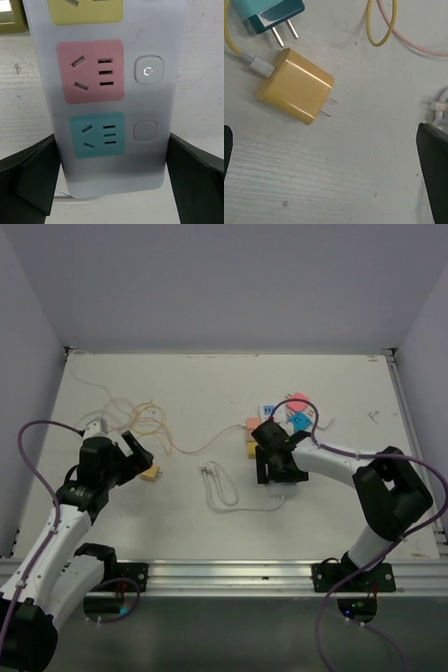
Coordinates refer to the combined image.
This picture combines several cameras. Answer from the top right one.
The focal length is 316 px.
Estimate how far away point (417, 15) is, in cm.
30.5
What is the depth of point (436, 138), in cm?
12.0
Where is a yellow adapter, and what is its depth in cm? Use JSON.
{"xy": [295, 85], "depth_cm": 22.1}
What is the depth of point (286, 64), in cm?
21.9
